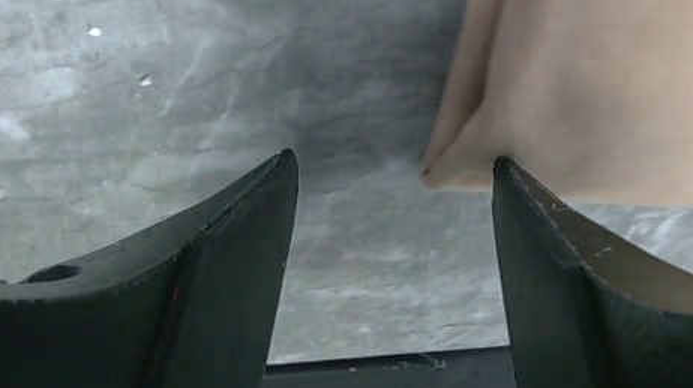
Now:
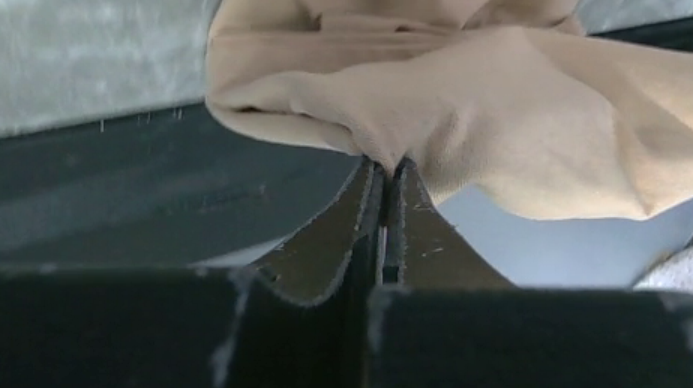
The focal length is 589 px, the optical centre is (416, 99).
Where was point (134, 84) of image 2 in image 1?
[401, 328]
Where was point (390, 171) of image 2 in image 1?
on the gripper
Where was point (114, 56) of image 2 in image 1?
[390, 299]
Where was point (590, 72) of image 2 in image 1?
out of view
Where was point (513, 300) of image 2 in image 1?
on the gripper
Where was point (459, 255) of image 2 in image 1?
on the gripper
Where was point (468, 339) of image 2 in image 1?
on the gripper
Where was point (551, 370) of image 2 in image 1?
on the gripper
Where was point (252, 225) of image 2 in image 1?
out of view
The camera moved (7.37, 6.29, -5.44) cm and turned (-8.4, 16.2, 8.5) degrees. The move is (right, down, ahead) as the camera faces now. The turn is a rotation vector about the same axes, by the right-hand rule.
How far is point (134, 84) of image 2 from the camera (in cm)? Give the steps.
In image 1: (401, 328)
Lens distortion: small
Corrected for the turn = (401, 328) rotated by (8.4, -16.2, -8.5) degrees = (262, 252)
Disparity in y = 252 − 84 = 168 px
Pixels from centre = 252 − 99 = 153 px
Depth = (focal length × move down − pixels from centre × move ahead) / disparity = (589 × 6.29 − 153 × (-5.44)) / 168 = (3704.81 − (-832.32)) / 168 = 4537.13 / 168 = 27.0 cm
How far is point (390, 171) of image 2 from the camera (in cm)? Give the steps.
In image 1: it moves with the camera, so can't triangulate
Depth by eye ≈ 13.1 cm
